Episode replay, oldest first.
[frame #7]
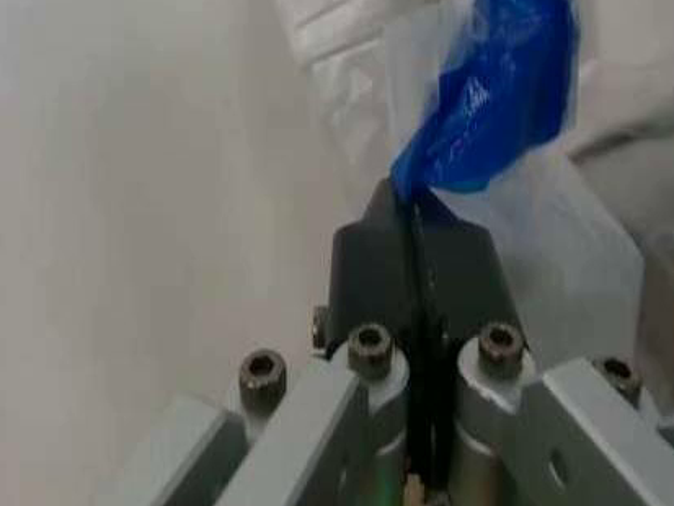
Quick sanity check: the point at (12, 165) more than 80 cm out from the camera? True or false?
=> False.
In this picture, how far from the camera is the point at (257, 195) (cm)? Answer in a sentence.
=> I'd estimate 48.6 cm.
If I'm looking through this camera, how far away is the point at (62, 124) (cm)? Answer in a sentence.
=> Its depth is about 43.6 cm.
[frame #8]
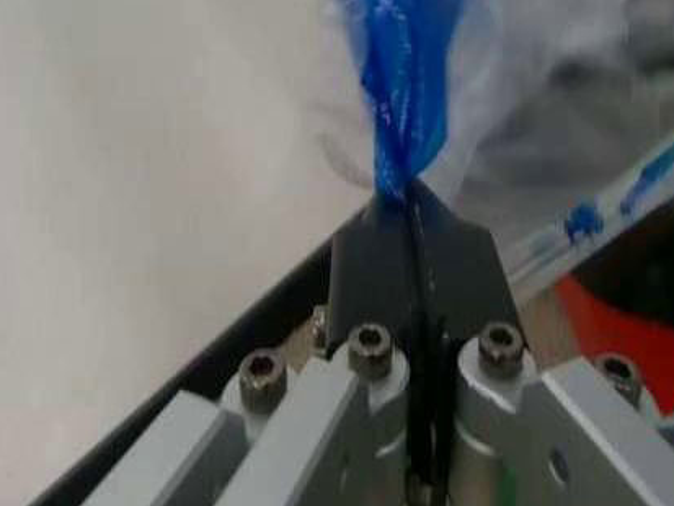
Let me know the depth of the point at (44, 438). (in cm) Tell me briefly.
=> Maybe 57.3 cm.
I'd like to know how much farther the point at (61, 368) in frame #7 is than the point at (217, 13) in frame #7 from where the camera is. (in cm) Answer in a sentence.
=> The point at (61, 368) in frame #7 sits 8.5 cm further back.
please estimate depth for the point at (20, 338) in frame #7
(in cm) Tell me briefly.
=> Looks like 49.4 cm.
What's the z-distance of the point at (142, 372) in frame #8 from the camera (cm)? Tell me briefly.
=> Roughly 56.9 cm from the viewpoint.
